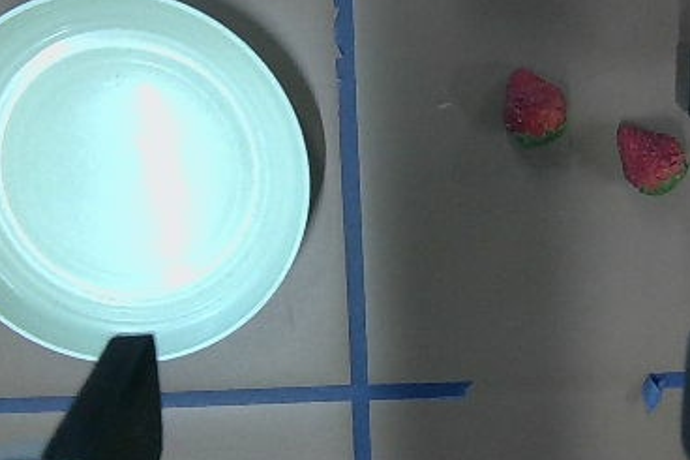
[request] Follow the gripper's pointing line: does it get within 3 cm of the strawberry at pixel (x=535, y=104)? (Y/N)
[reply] N
